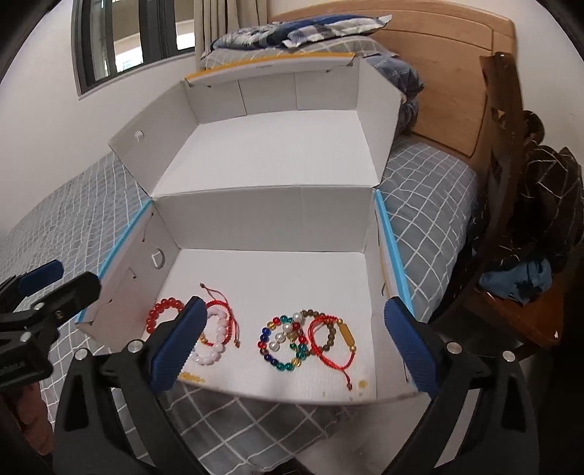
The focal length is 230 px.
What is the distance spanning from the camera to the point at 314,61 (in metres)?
0.305

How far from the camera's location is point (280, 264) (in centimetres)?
33.7

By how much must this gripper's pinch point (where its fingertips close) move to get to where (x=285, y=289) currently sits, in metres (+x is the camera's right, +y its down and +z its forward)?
(-0.019, 0.035, 0.175)

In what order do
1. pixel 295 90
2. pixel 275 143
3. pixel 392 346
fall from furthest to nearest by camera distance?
1. pixel 295 90
2. pixel 275 143
3. pixel 392 346

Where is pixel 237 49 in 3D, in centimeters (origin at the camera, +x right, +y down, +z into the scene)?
(-21.2, -65.5, 55.6)

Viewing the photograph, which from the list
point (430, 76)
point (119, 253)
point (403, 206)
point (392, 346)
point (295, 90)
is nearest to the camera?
point (392, 346)

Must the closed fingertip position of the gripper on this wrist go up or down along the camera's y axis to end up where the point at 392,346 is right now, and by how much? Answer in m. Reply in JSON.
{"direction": "down", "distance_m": 0.063}

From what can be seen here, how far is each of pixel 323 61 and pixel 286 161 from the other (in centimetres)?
21.3

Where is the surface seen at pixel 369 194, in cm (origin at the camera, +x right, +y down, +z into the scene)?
(8.8, -5.4, 26.5)

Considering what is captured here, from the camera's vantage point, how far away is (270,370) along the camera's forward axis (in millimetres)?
226

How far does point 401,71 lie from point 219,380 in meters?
0.678

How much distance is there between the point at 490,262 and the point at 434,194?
0.203 metres

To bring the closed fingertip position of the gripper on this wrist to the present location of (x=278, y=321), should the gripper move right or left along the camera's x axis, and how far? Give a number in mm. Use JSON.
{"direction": "left", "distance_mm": 26}

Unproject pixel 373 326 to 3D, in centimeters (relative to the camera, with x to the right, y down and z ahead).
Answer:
(9.0, 10.6, 24.5)

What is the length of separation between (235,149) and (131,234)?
20.4 cm

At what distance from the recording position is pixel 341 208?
285 millimetres

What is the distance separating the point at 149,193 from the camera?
0.290m

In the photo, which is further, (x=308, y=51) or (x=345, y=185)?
(x=308, y=51)

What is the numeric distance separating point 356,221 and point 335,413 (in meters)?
0.245

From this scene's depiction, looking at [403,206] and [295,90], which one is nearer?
[295,90]

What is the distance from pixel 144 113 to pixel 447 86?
81.4 cm

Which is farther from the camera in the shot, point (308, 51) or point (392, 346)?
point (308, 51)

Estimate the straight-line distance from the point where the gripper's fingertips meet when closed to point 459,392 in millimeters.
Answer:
100

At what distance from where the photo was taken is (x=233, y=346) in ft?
0.813

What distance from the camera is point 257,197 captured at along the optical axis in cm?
28.4

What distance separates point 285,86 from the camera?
13.85 inches

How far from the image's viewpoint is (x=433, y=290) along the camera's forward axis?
0.992 ft
